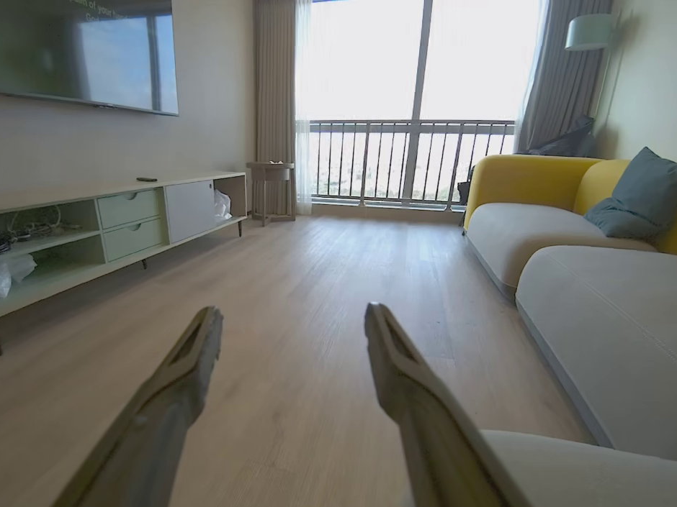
Query: Does the dark cushion at (643, 195) measure less than 0.8 m from side to side?
Result: yep
Query: Depth estimate for the dark cushion at (643, 195), please. In metres, please.
Result: 1.37
